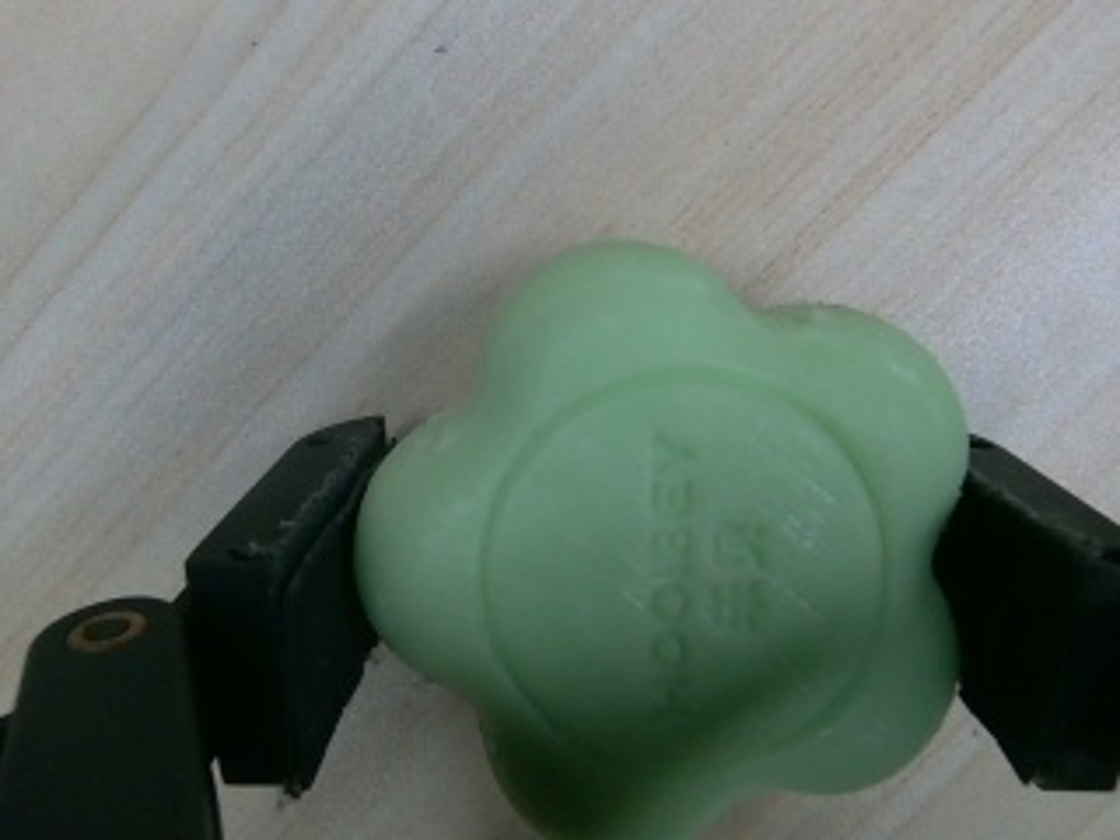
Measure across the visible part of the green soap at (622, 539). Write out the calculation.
True size ≈ 5.5 cm
Endpoints: (362, 528), (928, 554)
Apparent size = √((928 − 362)² + (554 − 528)²) = 567 px
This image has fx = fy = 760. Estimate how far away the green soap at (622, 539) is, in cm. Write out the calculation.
Depth = focal length × true size / apparent size = 760 × 5.5 / 567 = 7.4 cm
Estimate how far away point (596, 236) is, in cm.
10.4
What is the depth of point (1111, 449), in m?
0.107
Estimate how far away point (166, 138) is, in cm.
10.3
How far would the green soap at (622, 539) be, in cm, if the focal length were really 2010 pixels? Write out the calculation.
Depth = focal length × true size / apparent size = 2010 × 5.5 / 567 = 19.5 cm
